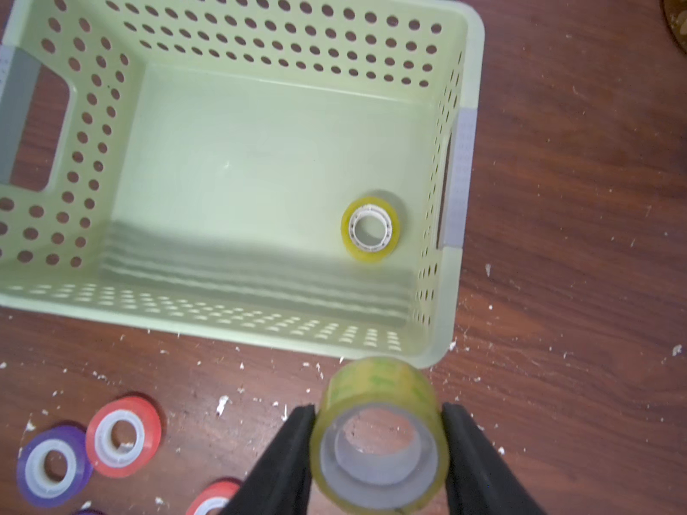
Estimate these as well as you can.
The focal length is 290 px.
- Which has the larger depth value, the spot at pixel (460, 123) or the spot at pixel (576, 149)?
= spot at pixel (576, 149)
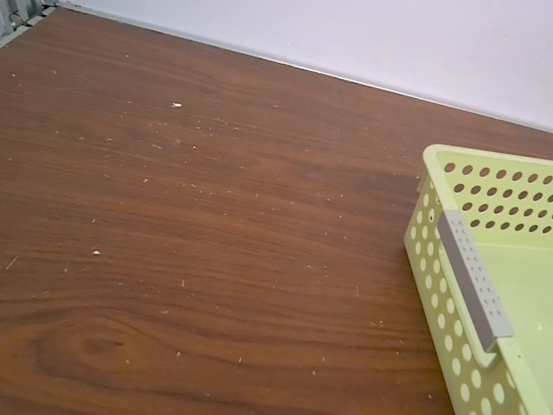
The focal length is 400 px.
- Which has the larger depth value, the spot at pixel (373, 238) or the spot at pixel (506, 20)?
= spot at pixel (506, 20)
